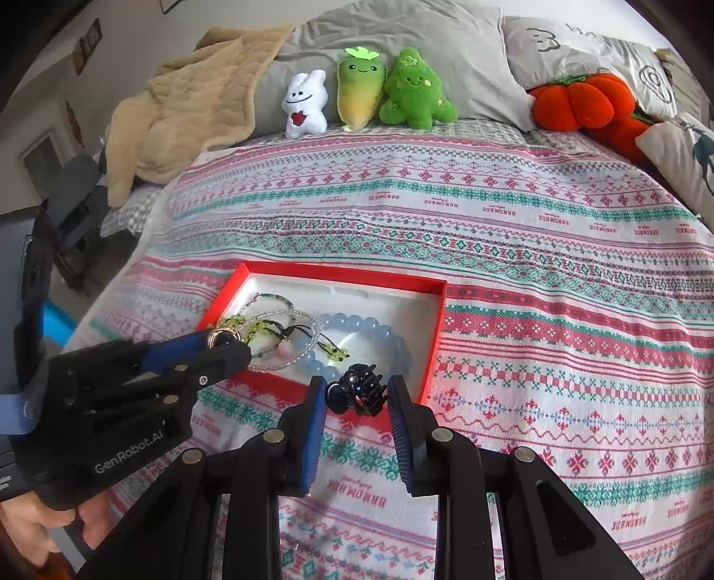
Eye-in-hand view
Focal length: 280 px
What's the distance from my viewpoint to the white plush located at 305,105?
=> about 0.486 m
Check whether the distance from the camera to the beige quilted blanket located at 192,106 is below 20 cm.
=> no
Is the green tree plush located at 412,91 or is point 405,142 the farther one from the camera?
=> the green tree plush located at 412,91
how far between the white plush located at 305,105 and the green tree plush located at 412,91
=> about 0.242 m
